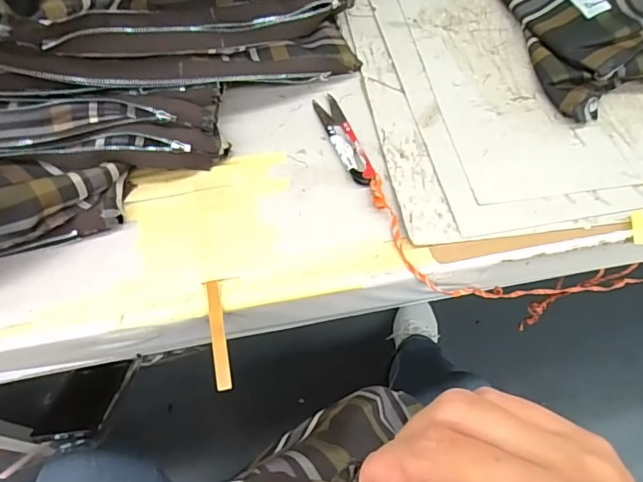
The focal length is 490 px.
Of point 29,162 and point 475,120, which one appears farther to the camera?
point 475,120

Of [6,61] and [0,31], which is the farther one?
[6,61]

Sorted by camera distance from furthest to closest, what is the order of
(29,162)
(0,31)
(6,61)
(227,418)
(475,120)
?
(227,418), (475,120), (29,162), (6,61), (0,31)

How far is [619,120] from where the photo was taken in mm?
448

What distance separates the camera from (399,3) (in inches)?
20.34

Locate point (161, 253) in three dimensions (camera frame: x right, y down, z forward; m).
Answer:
(-0.121, 0.009, 0.372)

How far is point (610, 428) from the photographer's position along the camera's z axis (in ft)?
3.46

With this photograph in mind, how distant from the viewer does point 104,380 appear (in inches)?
27.02

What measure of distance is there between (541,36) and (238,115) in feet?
1.00

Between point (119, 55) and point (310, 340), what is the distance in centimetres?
80.7

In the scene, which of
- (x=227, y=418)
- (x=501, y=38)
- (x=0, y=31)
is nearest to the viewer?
(x=0, y=31)

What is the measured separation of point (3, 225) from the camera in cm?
33.5

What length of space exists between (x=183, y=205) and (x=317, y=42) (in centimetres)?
19.5

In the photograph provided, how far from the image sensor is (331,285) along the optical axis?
14.45 inches

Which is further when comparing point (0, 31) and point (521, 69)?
point (521, 69)

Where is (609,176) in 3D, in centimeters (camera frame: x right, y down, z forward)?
(24.6, -5.5, 41.7)

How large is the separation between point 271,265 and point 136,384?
0.75 meters

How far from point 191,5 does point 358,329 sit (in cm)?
82.1

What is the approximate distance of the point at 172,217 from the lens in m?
0.39

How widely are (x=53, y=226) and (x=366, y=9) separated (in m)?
0.37

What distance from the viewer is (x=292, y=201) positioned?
398mm

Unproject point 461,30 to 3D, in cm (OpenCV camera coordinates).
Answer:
(14.4, -21.7, 50.3)

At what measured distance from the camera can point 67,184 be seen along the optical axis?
0.35 m
